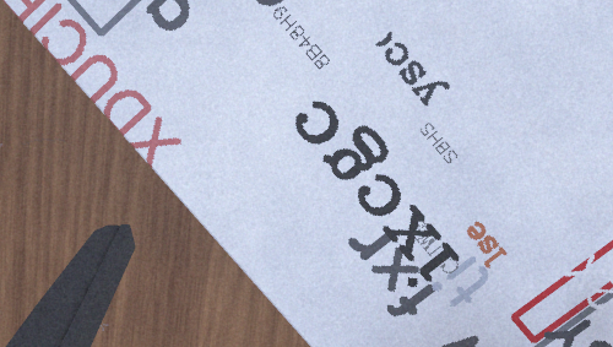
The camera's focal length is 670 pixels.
What's the depth of the box near <427, 93> in this frame? Reply in plain English.
Answer: Roughly 16.4 cm from the viewpoint.
Find which of point <41, 288> and point <457, 110> lies farther from the camera. Reply in plain English.
Answer: I'd go with point <41, 288>.
Between point <168, 274> and the box near <427, 93>, how far is it? Reply in plain English.
Answer: Just about 13.5 cm.
Depth to point <332, 117>, please. Reply in plain English.
Answer: Looks like 16.9 cm.
How far does the camera sit from point <168, 274>? Reply in plain English.
Answer: 25.6 cm.
